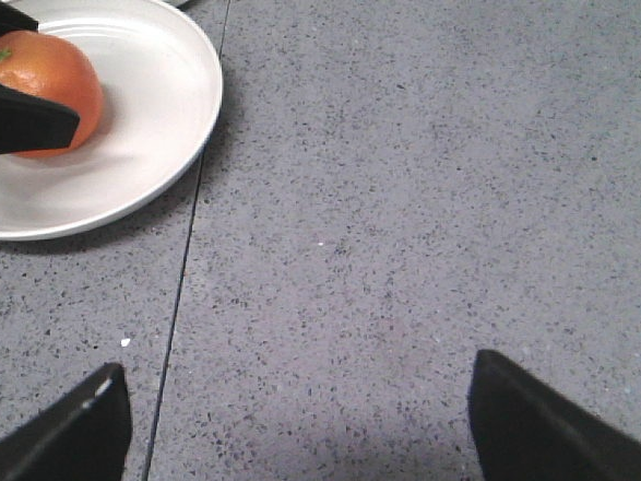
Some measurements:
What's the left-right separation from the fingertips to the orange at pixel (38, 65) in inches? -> left: 5.3
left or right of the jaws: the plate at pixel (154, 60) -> left
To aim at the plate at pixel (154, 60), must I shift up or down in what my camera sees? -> up
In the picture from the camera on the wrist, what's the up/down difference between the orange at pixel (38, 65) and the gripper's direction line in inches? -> up: 2.5
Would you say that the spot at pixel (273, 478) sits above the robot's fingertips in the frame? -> no
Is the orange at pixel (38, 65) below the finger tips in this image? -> no
